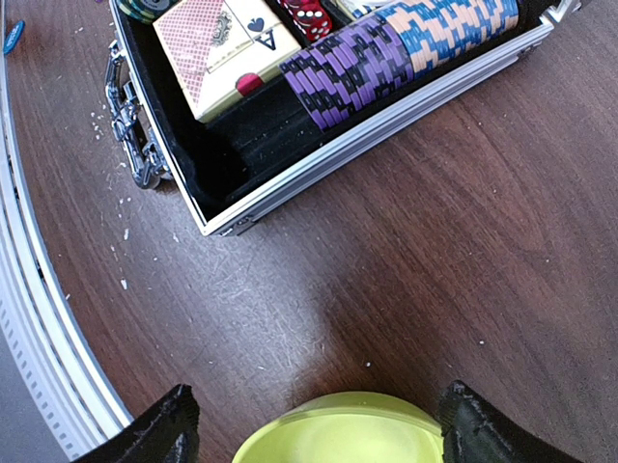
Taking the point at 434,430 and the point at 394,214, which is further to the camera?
the point at 394,214

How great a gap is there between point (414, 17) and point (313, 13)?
0.200 ft

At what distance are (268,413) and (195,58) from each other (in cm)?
20.4

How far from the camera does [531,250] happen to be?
5.66 inches

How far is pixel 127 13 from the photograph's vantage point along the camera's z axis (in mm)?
157

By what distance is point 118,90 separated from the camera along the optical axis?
19.1cm

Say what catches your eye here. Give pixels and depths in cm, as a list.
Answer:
- yellow-green bowl (343,428): 15.4 cm
- card deck (217,49): 15.3 cm

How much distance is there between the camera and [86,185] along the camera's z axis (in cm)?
20.0

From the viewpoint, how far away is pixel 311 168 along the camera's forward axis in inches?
5.31

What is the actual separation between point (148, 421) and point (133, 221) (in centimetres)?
15.3

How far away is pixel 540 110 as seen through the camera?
144 mm

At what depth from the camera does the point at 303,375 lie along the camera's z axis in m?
0.164

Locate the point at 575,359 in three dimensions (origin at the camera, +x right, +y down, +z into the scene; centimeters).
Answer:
(14.8, 7.4, 13.4)

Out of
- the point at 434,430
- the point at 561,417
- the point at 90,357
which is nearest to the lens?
the point at 434,430

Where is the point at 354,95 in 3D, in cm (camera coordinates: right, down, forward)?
(1.7, -5.6, 12.8)

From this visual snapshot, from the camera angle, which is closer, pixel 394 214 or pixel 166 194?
pixel 394 214

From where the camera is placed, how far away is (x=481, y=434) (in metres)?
0.064

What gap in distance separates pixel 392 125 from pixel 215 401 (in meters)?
0.181
